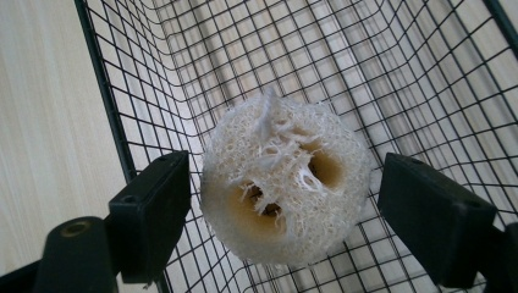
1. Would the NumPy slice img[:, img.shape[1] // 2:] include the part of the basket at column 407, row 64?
yes
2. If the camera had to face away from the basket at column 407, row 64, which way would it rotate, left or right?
left
